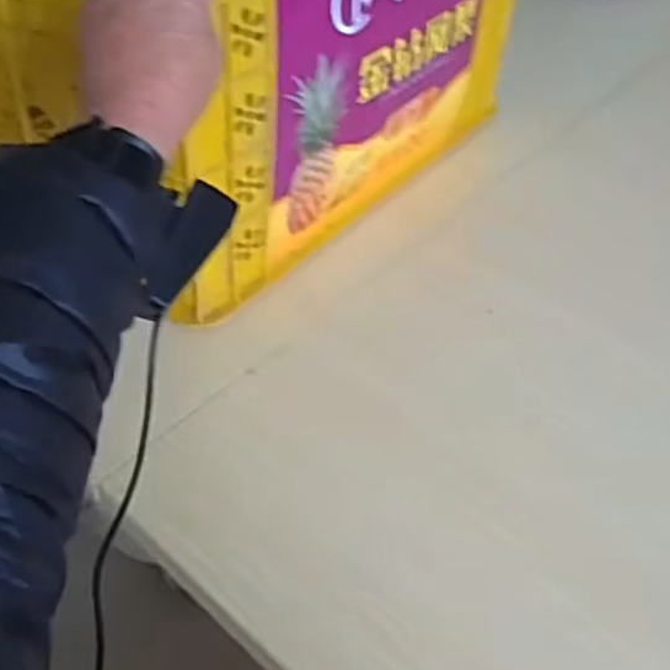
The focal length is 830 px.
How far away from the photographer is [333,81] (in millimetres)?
608

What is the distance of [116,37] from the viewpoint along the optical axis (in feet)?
1.323

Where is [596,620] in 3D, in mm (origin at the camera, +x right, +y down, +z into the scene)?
(149, 162, 506)

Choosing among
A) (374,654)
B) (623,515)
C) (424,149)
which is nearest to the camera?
(374,654)

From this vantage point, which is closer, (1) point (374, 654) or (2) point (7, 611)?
(2) point (7, 611)

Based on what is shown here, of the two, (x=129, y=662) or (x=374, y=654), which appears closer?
(x=374, y=654)

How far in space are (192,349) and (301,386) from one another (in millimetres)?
88

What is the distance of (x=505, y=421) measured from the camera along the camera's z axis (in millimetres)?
602

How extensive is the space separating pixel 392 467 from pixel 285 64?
0.922 ft

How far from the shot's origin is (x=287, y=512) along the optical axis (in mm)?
537

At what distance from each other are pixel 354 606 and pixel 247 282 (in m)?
0.273

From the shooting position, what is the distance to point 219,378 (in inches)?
23.95

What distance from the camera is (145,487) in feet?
1.733

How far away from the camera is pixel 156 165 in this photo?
0.386 m

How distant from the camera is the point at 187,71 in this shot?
410 mm

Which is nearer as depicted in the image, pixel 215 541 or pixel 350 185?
pixel 215 541

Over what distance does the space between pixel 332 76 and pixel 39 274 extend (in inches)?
13.91

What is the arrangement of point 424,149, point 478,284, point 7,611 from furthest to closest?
point 424,149
point 478,284
point 7,611

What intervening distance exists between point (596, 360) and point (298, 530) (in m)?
0.273

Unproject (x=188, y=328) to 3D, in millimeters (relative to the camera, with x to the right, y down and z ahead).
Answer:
(-112, -5, 635)

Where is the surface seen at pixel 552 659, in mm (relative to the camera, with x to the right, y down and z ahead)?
(120, 178, 492)

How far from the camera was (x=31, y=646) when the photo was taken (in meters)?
0.276

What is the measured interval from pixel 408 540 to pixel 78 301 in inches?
11.20
